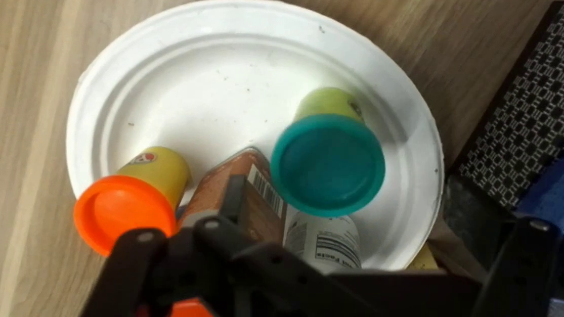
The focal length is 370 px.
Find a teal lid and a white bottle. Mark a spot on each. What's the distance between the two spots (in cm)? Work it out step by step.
Teal lid: pixel (328, 167), depth ≈ 16.1 cm
White bottle: pixel (321, 240), depth ≈ 20.6 cm
Difference across the image ≈ 4.4 cm
Depth difference = 20.6 − 16.1 = 4.5 cm
Total distance = √(difference across the image² + depth difference²) = √(4.4² + 4.5²) = 6.3 cm
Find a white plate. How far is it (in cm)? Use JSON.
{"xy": [196, 85], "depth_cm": 21.1}
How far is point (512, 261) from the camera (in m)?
0.09
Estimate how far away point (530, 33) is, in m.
0.18
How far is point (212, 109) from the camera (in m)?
0.22
